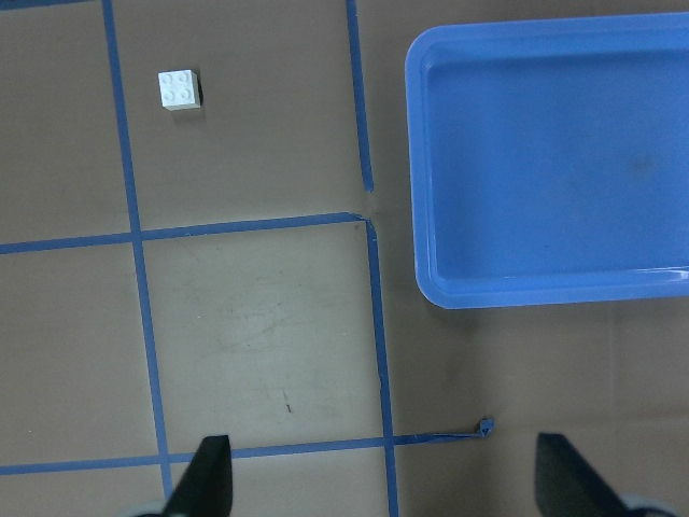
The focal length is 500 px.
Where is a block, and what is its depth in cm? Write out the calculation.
Pixel: (178, 83)
Endpoints: (177, 70), (181, 108)
Span in the image = √((181 - 177)² + (108 - 70)²) = 38 px
Real span ≈ 3.6 cm
Depth = focal length × real span / span in the image = 500 × 3.6 / 38 = 47.4 cm
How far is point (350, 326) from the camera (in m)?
0.517
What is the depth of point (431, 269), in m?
0.497
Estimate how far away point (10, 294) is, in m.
0.517
